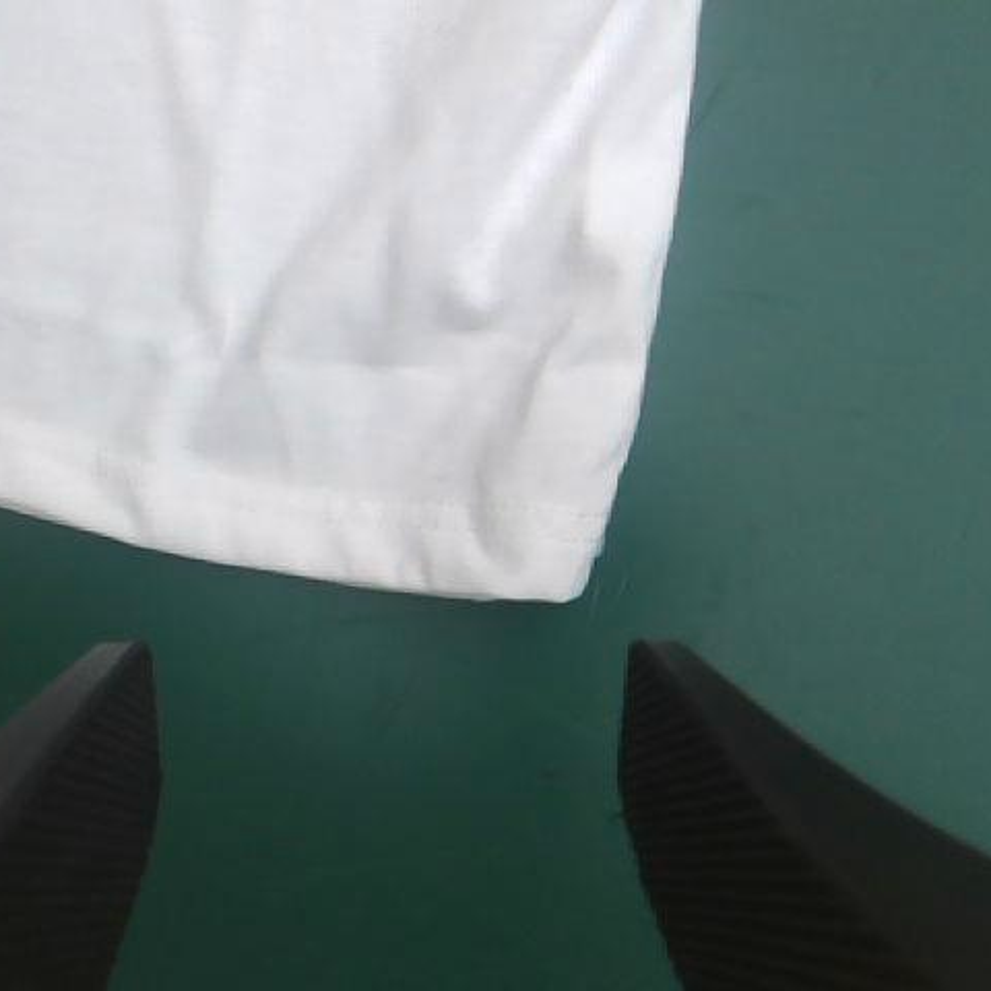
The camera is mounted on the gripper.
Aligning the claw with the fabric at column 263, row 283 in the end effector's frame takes 29 mm left and 21 mm up.
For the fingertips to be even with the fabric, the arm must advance 149 mm.
